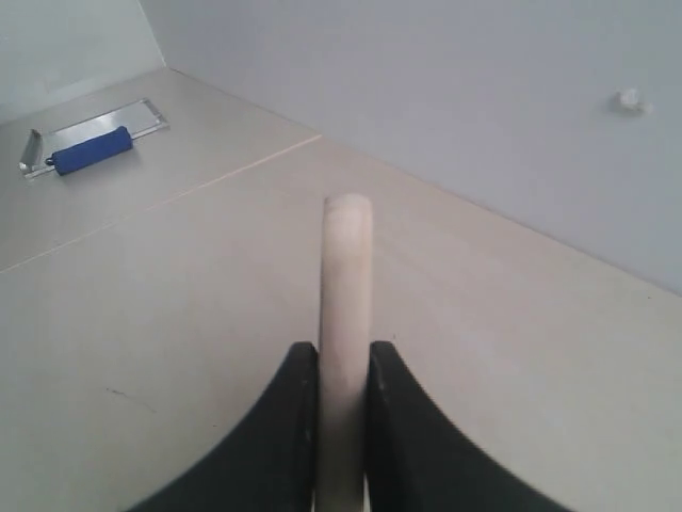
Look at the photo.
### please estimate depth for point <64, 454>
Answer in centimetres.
37.4 cm

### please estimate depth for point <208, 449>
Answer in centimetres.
34.4 cm

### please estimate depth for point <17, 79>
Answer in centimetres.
177.3 cm

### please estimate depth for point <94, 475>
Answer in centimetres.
35.0 cm

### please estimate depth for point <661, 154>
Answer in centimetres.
31.9 cm

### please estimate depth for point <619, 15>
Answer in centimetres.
30.3 cm

